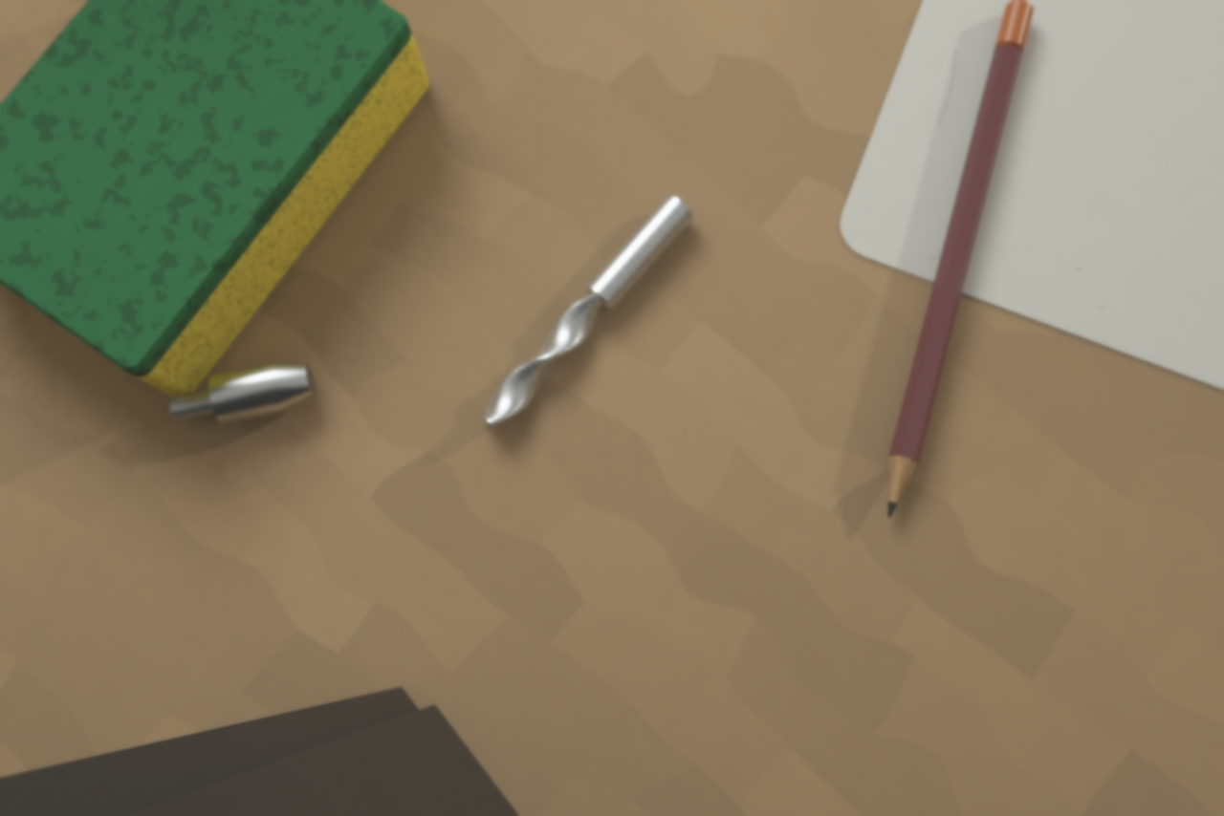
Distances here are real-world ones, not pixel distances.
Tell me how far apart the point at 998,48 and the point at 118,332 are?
8.55 inches

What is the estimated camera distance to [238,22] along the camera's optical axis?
252 mm

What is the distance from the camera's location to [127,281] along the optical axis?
240 millimetres

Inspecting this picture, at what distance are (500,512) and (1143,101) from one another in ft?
0.619

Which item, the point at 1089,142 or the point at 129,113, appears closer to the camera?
the point at 129,113

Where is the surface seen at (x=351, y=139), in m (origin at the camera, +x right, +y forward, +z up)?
(-0.061, 0.259, 0.063)

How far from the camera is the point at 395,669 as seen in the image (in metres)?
0.252

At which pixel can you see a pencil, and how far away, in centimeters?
(957,248), 26.4 centimeters

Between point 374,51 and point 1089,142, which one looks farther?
point 1089,142

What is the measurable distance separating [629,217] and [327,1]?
85mm

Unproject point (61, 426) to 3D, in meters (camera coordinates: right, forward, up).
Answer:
(-0.131, 0.264, -0.004)

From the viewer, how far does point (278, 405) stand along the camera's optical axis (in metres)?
0.256

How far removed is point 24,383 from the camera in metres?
0.267

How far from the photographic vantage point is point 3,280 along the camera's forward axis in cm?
24.0

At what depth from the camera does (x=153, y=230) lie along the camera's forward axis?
24.2 cm

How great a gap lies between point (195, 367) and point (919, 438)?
0.549 feet

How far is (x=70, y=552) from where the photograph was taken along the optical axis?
25.8 centimetres

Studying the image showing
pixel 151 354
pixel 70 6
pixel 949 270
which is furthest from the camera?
pixel 70 6
